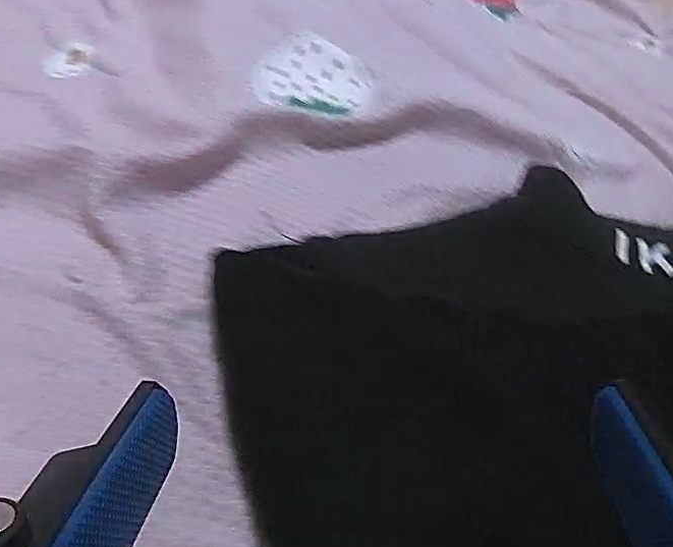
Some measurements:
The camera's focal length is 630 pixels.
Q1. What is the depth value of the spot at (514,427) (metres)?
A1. It's roughly 0.200 metres from the lens.

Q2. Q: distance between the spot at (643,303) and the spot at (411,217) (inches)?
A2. Roughly 4.4 inches in a straight line.

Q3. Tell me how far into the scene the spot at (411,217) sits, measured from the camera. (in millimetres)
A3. 271 millimetres from the camera.

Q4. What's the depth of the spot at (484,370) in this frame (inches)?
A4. Roughly 8.4 inches.

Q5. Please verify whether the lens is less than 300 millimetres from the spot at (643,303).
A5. Yes.

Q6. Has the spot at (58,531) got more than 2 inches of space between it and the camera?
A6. Yes.

